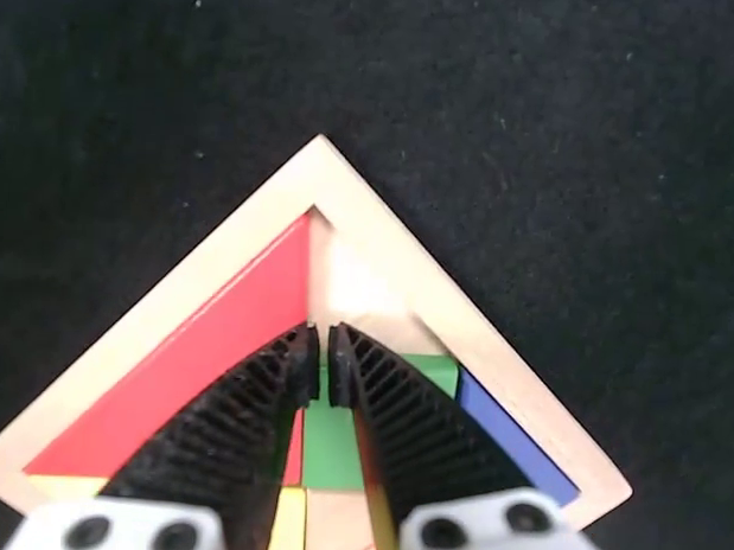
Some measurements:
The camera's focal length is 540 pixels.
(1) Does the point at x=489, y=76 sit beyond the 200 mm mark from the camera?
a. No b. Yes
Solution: a. No
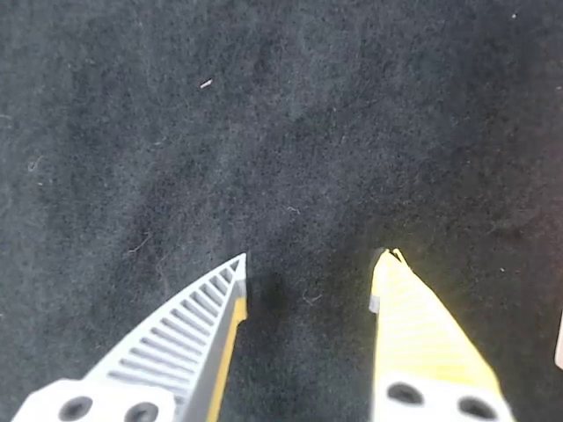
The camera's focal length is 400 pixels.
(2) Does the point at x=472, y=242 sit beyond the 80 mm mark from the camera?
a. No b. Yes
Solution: b. Yes
